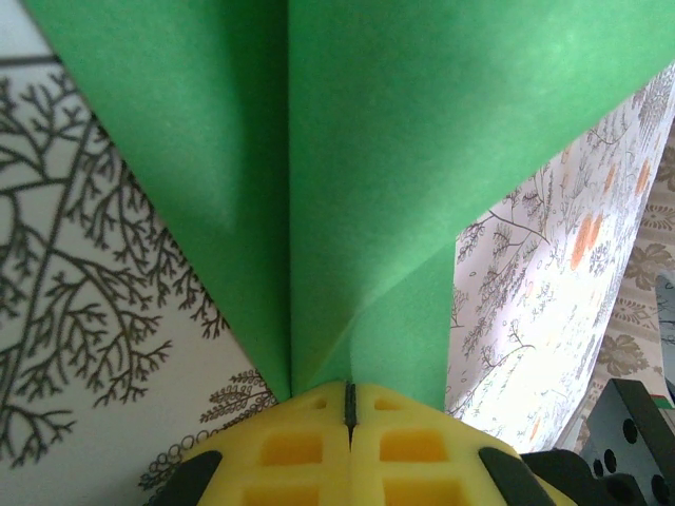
Operator: Point (465, 344) vs the green wings @ (422, 158), which is nearer the lens?
Robot: green wings @ (422, 158)
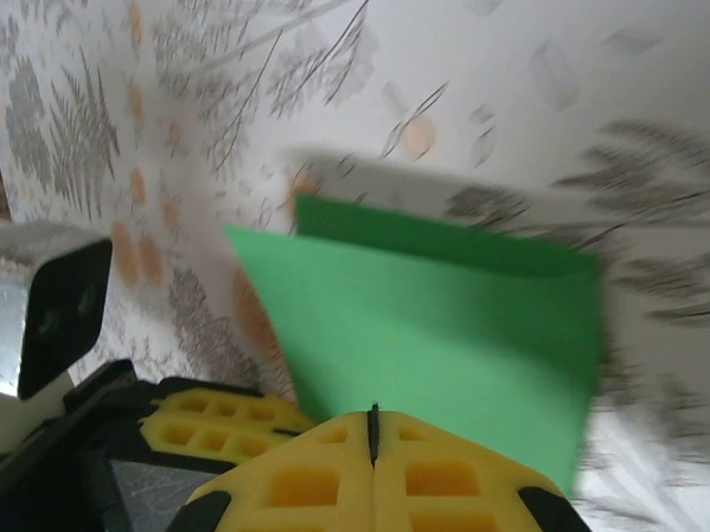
Operator: The paper @ (435, 331) vs point (603, 386), which is nearer the lens?
Robot: point (603, 386)
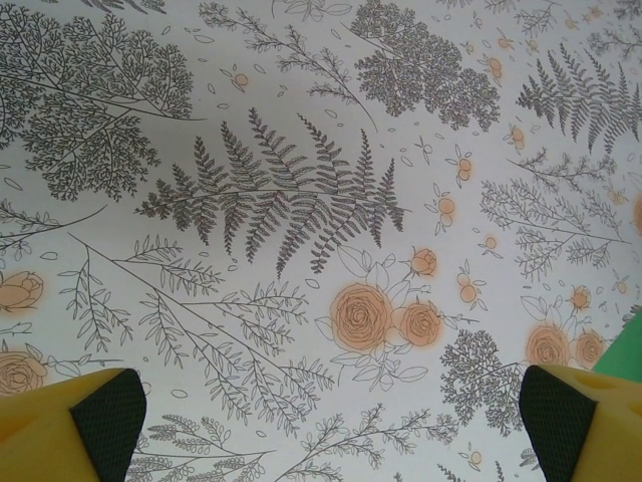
Operator: Point (599, 151) vs point (367, 84), which is nearer the lens?
Robot: point (367, 84)
